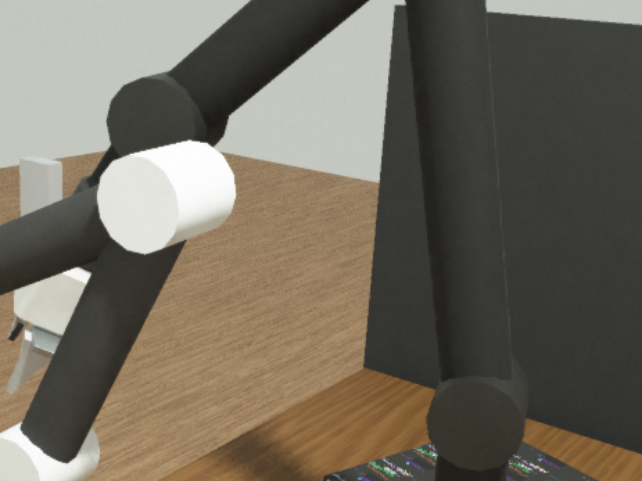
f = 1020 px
Q1. How far off is the spot at (413, 423) from the spot at (601, 391), in meters? Return JSON.
A1. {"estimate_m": 0.200}

Q2. does the camera sit more than 0.6 m from the spot at (555, 78)
Return JSON.
A2. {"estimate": true}

Q3. Which would the camera see as farther away: the spot at (601, 391) or the spot at (36, 471)? Return JSON.
A3. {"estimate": "spot at (601, 391)"}

Q4. Compute the depth of the spot at (598, 395) in camera coordinates. (in meters) Return JSON.
A4. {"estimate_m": 1.090}

Q5. How far away from the viewer does the spot at (89, 266) sit, in meters? Return JSON.
A5. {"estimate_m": 0.710}

Q6. From the camera, how far is the spot at (7, 410), in meters? Return JSON.
A6. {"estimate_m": 2.702}

Q7. If I'm looking through this camera, how far away is the spot at (413, 423), in meters? Return JSON.
A7. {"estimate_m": 1.087}

